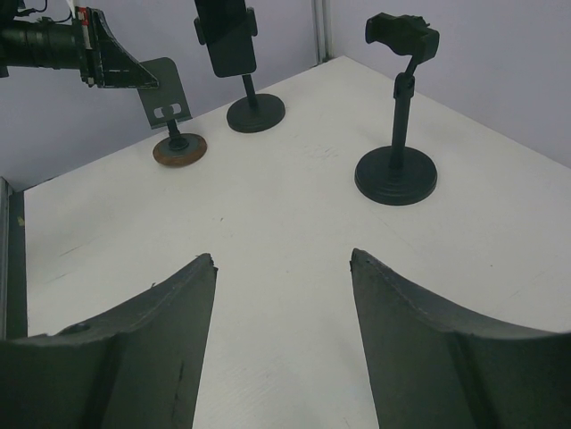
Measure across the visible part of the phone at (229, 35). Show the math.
Physical size ~ 7.2 cm
Opposite edges: (204, 40), (251, 31)
Size in pixels = sqrt((251 - 204)**2 + (40 - 31)**2) = 48 px
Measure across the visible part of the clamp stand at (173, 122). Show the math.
Physical size ~ 16.6 cm
Opposite edges: (158, 59), (183, 165)
Size in pixels = sqrt((183 - 158)**2 + (165 - 59)**2) = 109 px
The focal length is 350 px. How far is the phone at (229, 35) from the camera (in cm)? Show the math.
Distance from the camera = focal length * physical size / size in pixels = 350 * 7.2 / 48 = 52.5 cm
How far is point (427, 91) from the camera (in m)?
0.62
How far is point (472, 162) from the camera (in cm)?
50.0
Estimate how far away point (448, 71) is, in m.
0.57
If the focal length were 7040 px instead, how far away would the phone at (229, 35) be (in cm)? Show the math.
Distance from the camera = focal length * physical size / size in pixels = 7040 * 7.2 / 48 = 1056.0 cm
